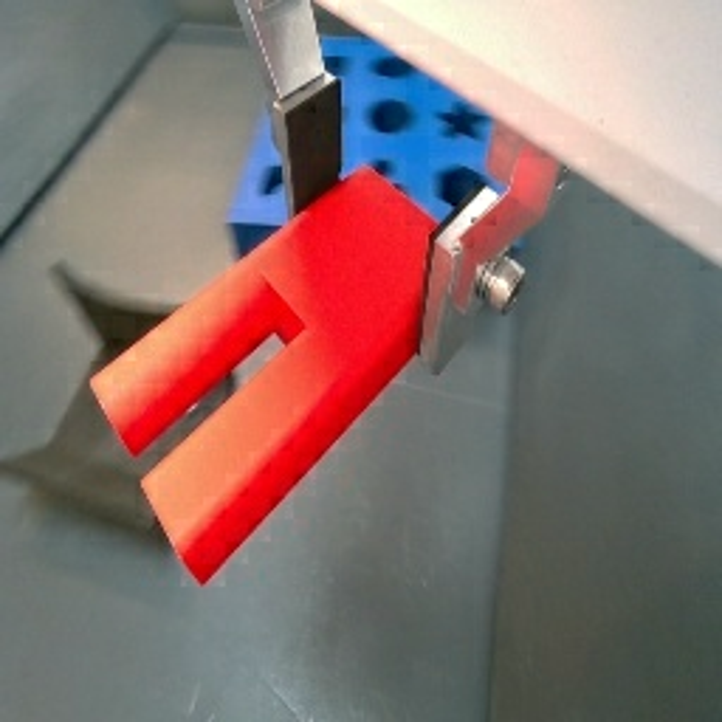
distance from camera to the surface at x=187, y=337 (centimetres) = 13
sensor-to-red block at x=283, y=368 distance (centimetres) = 12
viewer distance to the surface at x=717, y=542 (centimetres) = 18
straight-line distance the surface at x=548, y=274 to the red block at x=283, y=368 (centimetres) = 28
